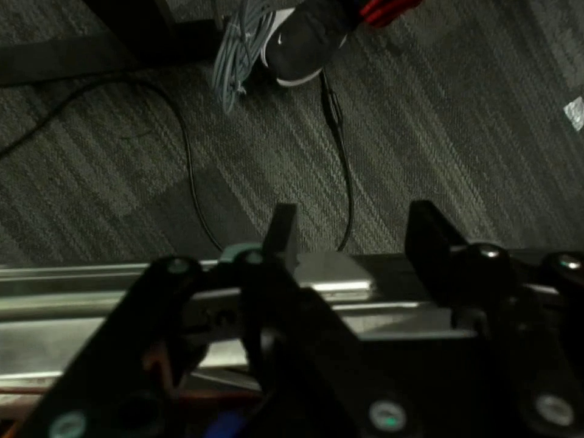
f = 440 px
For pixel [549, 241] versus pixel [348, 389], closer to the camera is pixel [348, 389].
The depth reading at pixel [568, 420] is 7 cm.
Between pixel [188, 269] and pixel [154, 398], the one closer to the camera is pixel [154, 398].
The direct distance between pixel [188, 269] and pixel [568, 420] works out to 9 cm.
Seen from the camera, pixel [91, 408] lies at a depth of 8 cm.
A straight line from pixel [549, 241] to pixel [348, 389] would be 133 cm long.
